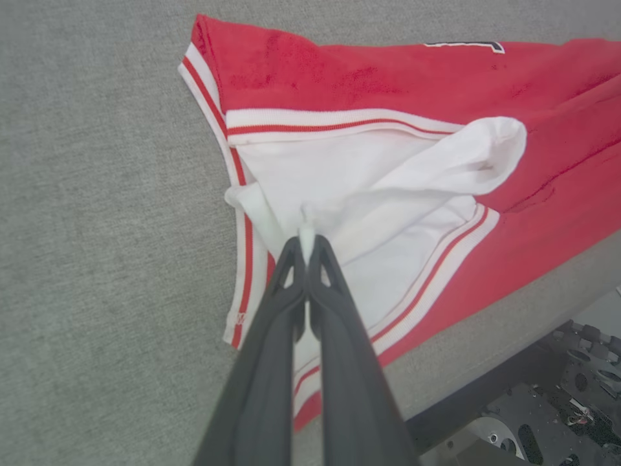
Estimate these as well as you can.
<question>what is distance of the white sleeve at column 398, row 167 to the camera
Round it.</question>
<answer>About 7 inches</answer>
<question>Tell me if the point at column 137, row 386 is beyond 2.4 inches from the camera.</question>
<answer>Yes</answer>
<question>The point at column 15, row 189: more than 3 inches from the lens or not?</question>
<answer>Yes</answer>
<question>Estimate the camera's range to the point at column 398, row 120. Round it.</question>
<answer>About 8 inches</answer>
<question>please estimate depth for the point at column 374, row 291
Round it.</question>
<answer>About 7 inches</answer>
